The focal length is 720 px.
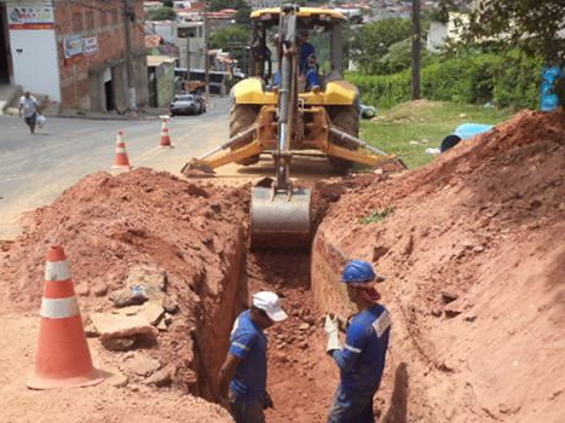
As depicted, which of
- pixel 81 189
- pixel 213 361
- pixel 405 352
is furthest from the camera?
pixel 81 189

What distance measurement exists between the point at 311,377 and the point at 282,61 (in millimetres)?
4754

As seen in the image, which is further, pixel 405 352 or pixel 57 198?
pixel 57 198

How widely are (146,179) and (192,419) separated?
5.77 m

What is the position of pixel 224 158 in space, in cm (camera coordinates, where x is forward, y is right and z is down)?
(1213, -98, -89)

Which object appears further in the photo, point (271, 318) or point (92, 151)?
point (92, 151)

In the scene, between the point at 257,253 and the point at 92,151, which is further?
the point at 92,151

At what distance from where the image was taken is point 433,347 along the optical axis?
5.61 m

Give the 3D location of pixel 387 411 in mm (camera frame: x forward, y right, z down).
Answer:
(5954, 870, 1657)

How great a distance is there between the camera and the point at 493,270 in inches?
230

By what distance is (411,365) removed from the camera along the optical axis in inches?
229

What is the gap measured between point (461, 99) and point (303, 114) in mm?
17436

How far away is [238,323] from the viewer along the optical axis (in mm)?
5343

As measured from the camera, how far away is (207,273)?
7.78m

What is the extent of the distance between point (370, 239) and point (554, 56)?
2824mm

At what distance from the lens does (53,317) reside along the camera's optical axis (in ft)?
15.7

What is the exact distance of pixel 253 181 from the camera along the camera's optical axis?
38.8 feet

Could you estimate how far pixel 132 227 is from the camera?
754 centimetres

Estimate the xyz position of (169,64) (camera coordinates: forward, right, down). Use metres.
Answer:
(58.69, -9.23, -12.05)

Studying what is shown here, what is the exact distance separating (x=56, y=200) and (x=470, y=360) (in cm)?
712

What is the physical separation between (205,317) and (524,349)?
3144 millimetres

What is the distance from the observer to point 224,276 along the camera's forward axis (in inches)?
322

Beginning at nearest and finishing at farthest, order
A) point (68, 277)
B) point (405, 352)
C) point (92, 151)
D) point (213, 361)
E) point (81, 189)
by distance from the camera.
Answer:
point (68, 277) → point (405, 352) → point (213, 361) → point (81, 189) → point (92, 151)
